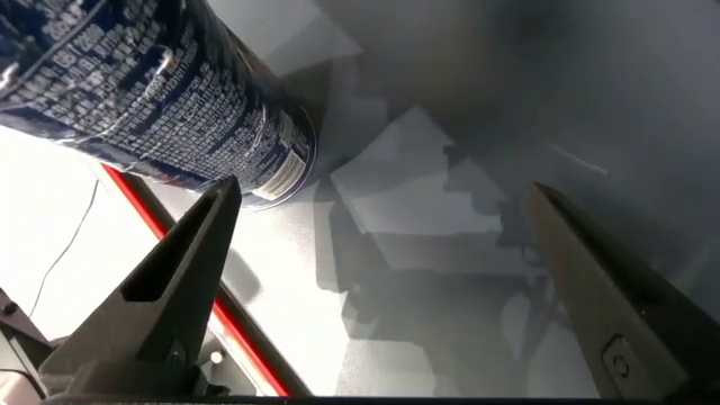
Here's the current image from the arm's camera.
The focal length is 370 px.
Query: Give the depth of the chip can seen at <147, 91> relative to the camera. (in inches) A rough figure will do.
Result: roughly 3 in
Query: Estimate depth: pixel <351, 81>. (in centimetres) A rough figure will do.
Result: roughly 21 cm
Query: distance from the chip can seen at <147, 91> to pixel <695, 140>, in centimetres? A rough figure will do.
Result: roughly 25 cm
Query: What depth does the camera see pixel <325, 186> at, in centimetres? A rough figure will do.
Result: roughly 20 cm
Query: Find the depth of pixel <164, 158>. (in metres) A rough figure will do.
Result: roughly 0.11 m
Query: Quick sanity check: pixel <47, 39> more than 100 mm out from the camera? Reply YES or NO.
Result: NO
